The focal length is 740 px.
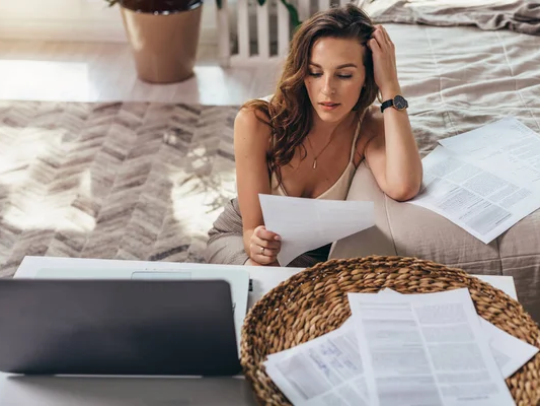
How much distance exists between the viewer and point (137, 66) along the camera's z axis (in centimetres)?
331

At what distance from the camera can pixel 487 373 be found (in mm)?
1047

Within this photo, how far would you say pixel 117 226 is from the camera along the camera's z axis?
8.08 ft

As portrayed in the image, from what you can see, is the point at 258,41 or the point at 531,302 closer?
the point at 531,302

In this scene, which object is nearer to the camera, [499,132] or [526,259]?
[526,259]

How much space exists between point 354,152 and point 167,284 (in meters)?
0.85

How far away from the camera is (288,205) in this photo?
1357mm

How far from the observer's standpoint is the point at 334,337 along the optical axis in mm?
1119

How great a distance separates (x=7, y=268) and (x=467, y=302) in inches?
62.6

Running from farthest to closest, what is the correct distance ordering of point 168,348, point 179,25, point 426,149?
point 179,25
point 426,149
point 168,348

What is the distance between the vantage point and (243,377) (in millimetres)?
1081

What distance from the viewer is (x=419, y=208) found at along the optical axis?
1.54 meters

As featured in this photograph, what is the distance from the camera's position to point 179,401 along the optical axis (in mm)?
1047

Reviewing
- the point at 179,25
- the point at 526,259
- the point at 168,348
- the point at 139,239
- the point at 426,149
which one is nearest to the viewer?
the point at 168,348

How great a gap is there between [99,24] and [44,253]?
1700 mm

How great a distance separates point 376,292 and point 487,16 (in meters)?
1.54

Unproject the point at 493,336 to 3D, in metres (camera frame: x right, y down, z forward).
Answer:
(0.34, 0.20, 1.10)

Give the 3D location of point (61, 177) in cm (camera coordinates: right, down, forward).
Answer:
(-76, -9, 269)

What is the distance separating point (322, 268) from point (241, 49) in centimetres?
240

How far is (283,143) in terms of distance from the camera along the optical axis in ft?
5.32

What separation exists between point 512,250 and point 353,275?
45 cm

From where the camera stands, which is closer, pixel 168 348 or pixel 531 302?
pixel 168 348

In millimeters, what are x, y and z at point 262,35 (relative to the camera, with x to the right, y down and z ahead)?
(-33, -773, 3403)
